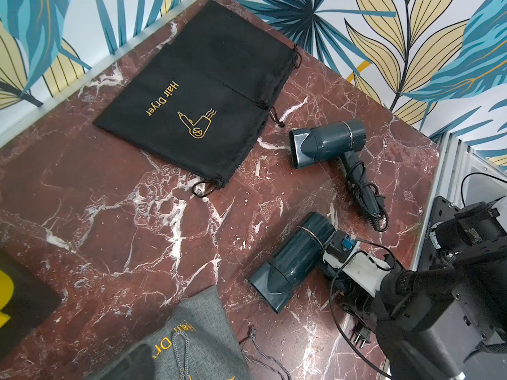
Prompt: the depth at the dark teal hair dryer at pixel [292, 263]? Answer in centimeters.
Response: Around 37.4 centimeters.

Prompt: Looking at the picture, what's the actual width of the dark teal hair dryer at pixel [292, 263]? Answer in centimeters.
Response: Around 6.0 centimeters.

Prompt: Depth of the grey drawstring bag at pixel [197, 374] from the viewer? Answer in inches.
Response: Around 11.3 inches.

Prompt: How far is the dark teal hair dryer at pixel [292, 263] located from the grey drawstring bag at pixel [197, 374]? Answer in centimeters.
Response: Around 18.3 centimeters.

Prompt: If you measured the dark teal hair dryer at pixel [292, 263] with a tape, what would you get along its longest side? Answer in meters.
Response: Around 0.157 meters.

